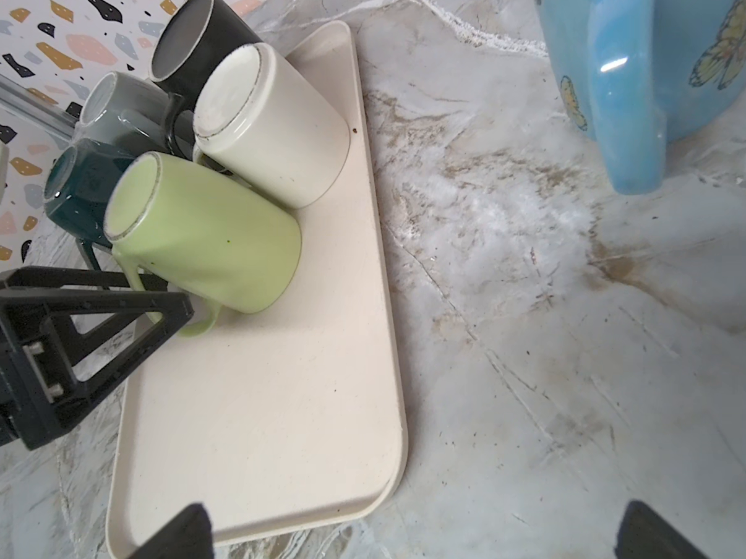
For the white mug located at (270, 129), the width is 76 mm.
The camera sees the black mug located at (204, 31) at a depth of 298 mm.
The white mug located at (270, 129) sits 273 mm from the camera.
